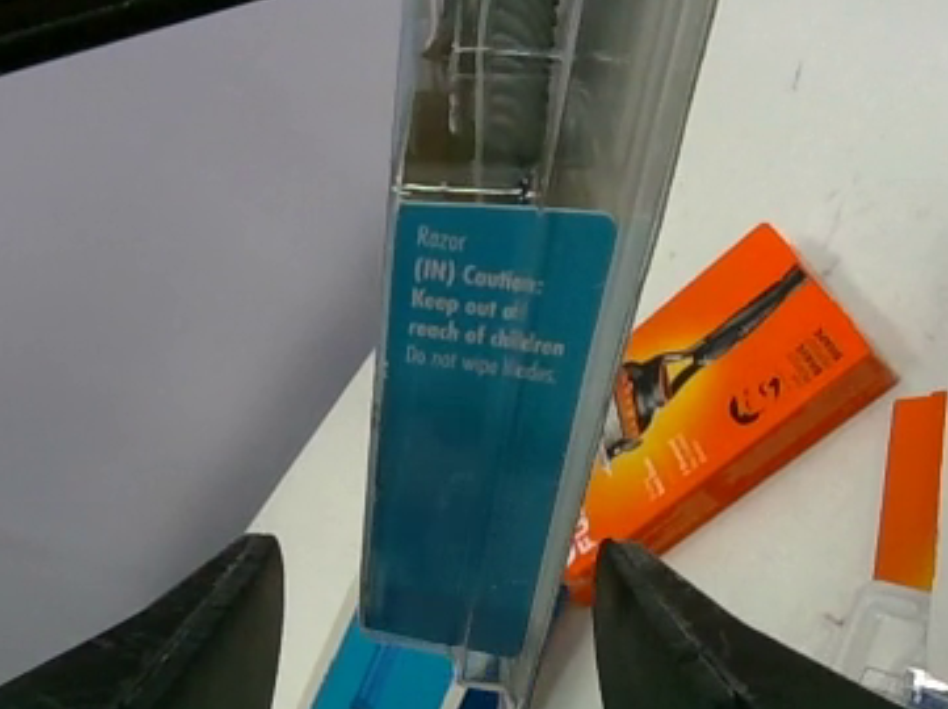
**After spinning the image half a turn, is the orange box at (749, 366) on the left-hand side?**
Yes

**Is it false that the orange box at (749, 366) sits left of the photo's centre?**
Yes

